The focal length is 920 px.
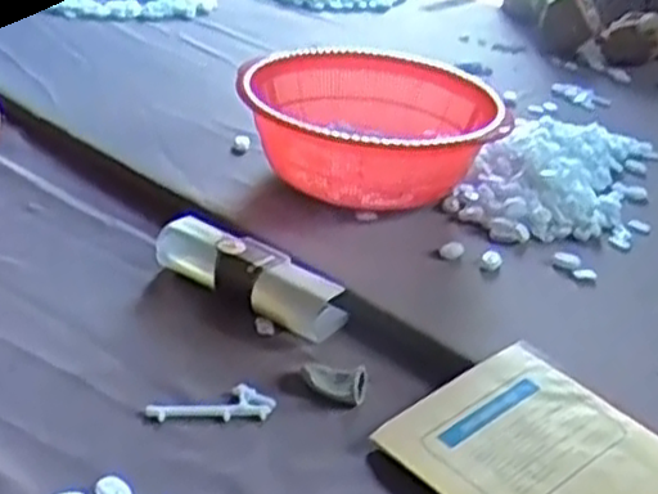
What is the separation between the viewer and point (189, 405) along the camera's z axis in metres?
0.581

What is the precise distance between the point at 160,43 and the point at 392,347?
71.0cm

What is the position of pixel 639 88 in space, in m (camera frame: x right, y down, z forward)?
(0.442, -0.226, 1.318)

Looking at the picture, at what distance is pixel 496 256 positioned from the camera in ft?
2.488

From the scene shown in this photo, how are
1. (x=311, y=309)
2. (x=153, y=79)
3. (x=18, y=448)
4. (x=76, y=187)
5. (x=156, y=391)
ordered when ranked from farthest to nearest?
(x=153, y=79), (x=76, y=187), (x=311, y=309), (x=156, y=391), (x=18, y=448)

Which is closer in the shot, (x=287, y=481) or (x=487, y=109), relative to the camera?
(x=287, y=481)

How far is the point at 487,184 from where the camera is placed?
2.822 feet

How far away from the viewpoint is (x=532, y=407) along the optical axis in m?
0.580

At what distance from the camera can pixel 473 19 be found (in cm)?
152.2

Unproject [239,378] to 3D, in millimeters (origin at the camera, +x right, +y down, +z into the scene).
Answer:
(-59, 87, 611)

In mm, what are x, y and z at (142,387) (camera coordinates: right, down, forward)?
(-121, 91, 597)

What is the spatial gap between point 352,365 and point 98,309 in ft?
0.632

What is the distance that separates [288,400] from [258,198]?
28.4 centimetres

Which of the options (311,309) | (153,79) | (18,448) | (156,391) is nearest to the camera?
(18,448)

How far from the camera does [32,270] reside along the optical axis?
0.711m

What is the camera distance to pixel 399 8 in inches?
61.70

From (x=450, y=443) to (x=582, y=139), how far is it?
0.533m

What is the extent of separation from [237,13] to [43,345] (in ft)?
2.854

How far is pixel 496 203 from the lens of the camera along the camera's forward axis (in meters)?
0.840

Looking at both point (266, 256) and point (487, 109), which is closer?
point (266, 256)

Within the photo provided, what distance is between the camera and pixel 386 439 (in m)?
0.559

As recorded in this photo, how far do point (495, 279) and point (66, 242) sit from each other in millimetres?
353

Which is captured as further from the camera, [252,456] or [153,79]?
[153,79]
